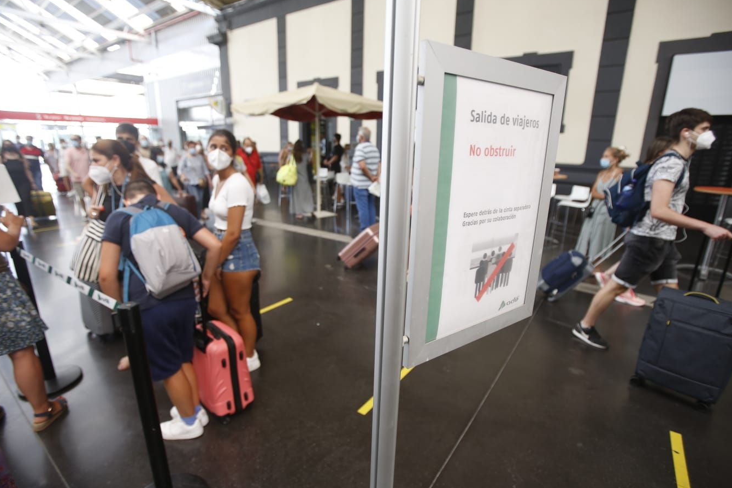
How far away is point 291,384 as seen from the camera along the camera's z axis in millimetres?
2466

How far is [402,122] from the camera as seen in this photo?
684 millimetres

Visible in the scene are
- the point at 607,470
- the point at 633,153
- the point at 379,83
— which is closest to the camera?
the point at 607,470

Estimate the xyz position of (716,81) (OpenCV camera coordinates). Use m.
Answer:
(6.47, -2.99, 6.44)

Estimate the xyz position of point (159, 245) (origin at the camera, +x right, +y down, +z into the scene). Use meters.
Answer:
(-0.93, 0.01, 1.59)

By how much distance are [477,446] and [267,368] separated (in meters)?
1.55

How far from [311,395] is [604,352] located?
2.42 m

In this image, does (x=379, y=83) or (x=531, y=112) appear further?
(x=379, y=83)

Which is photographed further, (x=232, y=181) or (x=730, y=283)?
(x=730, y=283)

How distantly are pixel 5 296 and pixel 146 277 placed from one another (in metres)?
0.79

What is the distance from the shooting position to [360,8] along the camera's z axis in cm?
1015

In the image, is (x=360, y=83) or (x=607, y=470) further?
(x=360, y=83)

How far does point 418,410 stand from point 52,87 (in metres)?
22.2

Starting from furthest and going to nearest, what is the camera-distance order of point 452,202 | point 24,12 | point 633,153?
point 633,153 > point 24,12 > point 452,202

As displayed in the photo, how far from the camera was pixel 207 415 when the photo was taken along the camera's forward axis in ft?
6.96

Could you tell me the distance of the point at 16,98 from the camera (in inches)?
342

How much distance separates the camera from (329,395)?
2.37 m

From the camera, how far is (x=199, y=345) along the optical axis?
206 centimetres

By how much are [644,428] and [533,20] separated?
863cm

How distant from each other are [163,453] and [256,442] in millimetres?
566

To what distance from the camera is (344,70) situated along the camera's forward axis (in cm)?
1086

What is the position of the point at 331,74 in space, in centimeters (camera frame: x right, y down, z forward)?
(-110, -538, 1116)

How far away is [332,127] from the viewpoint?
11.7 meters
